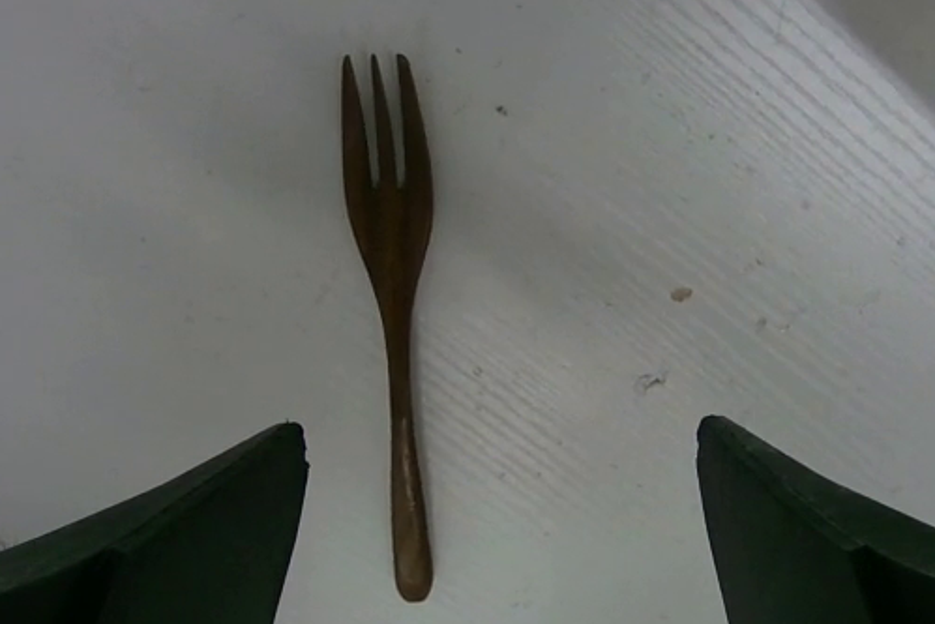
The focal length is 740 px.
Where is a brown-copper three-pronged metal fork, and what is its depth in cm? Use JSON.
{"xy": [386, 208], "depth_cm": 19.8}
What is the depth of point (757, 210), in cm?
19.7
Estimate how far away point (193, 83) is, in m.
0.193
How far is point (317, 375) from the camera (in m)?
0.219
